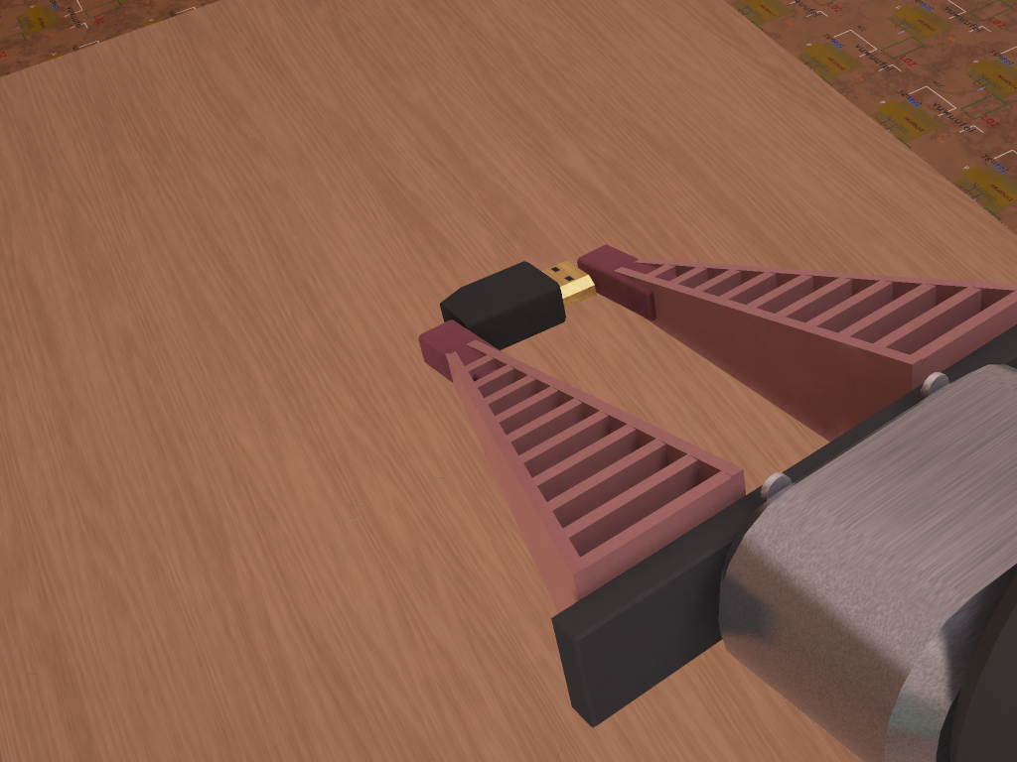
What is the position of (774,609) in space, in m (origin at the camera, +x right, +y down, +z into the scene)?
(0.035, 0.030, 0.147)

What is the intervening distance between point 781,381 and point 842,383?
0.017 m

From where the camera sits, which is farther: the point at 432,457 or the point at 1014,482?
the point at 432,457

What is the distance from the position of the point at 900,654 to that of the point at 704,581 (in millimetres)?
33

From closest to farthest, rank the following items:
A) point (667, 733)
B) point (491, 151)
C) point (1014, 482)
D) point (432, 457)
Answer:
point (1014, 482) < point (667, 733) < point (432, 457) < point (491, 151)

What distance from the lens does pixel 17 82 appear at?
91.3 centimetres

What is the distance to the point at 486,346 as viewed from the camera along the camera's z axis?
0.225 metres

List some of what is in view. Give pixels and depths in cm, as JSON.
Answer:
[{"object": "plug", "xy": [517, 302], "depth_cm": 23.8}]

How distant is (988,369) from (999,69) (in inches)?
80.18

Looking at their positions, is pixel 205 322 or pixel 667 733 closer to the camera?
pixel 667 733

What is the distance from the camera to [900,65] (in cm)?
199.3

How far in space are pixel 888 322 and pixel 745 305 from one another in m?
0.027

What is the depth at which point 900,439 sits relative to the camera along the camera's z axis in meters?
0.159

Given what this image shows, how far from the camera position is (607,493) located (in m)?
0.173

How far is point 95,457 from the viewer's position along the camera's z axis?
0.662 m

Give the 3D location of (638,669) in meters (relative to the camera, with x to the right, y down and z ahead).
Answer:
(0.018, 0.041, 0.158)

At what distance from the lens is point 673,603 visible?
0.515 ft

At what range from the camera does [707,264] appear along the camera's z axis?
0.767ft
